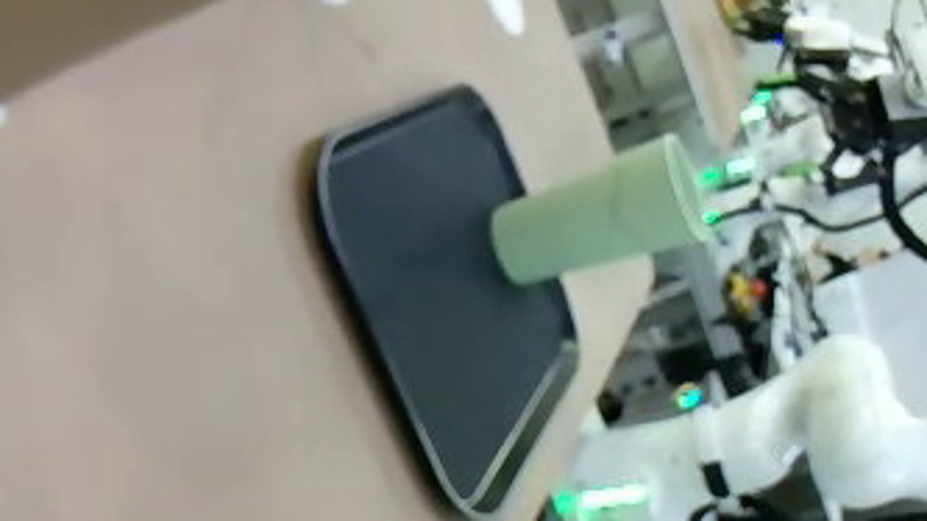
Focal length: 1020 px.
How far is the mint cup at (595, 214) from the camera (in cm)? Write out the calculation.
Actual size ≈ 6.9 cm
Opposite edges: (585, 174), (607, 260)
Apparent size = √((607 − 585)² + (260 − 174)²) = 89 px
Depth = focal length × actual size ÷ apparent size = 1020 × 6.9 ÷ 89 = 79.1 cm
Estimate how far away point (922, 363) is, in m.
2.60
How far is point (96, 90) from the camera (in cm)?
41.8
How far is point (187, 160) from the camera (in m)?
0.47
